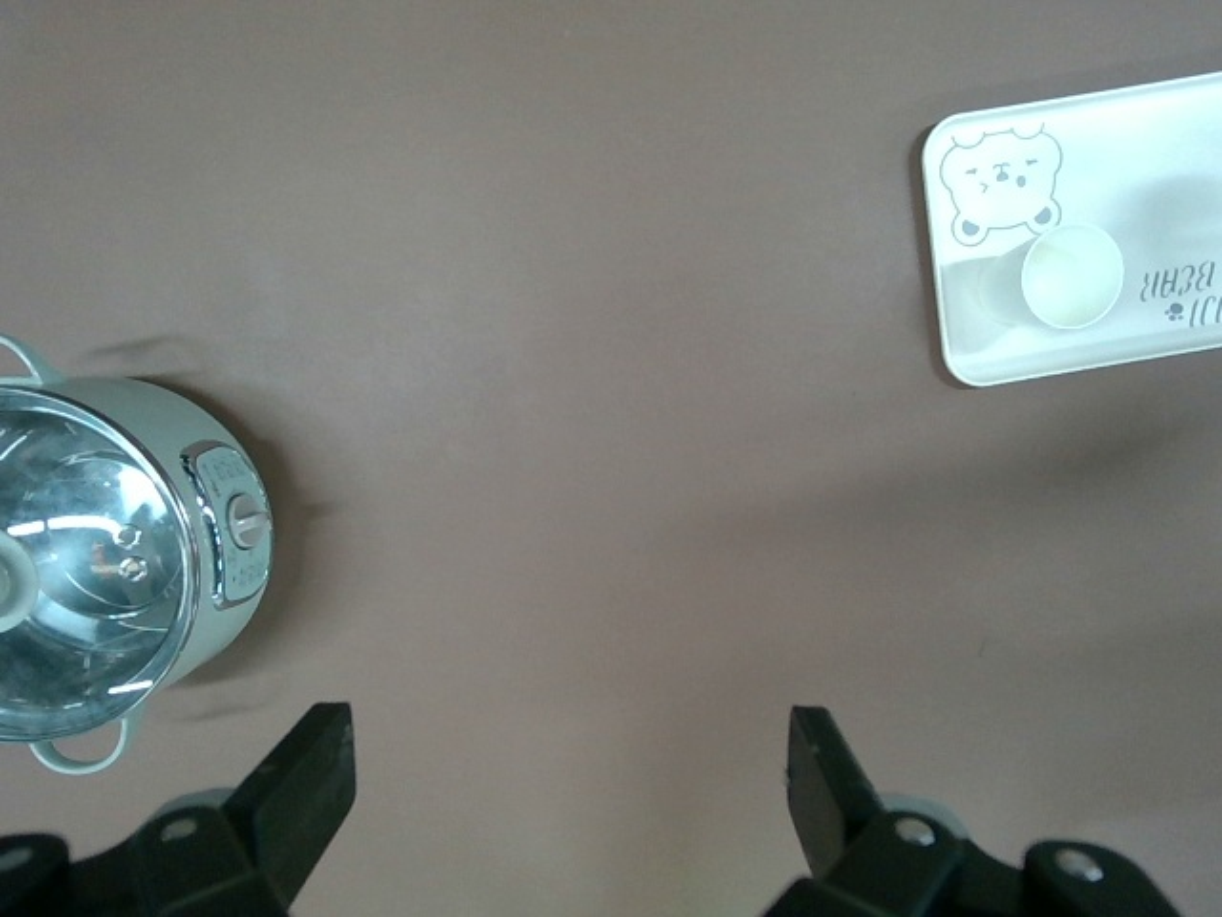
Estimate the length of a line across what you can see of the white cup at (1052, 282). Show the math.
Real span ≈ 7.0 cm
Edge pixels: (1052, 230), (1052, 325)
Span in the image = 325 − 230 = 95 px
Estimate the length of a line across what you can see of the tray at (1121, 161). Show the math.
Real span ≈ 22.2 cm
Edge pixels: (1063, 98), (1105, 364)
Span in the image = √((1105 − 1063)² + (364 − 98)²) = 269 px
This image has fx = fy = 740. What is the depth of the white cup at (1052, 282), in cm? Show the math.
Distance = focal length × real span / span in the image = 740 × 7.0 / 95 = 54.5 cm
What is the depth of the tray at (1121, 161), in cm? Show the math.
Distance = focal length × real span / span in the image = 740 × 22.2 / 269 = 61.1 cm
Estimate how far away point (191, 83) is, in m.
0.581
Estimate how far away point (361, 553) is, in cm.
63.1
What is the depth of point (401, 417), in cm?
61.8
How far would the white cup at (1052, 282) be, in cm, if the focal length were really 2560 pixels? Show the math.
Distance = focal length × real span / span in the image = 2560 × 7.0 / 95 = 188.6 cm
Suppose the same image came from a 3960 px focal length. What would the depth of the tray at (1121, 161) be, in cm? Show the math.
Distance = focal length × real span / span in the image = 3960 × 22.2 / 269 = 326.8 cm
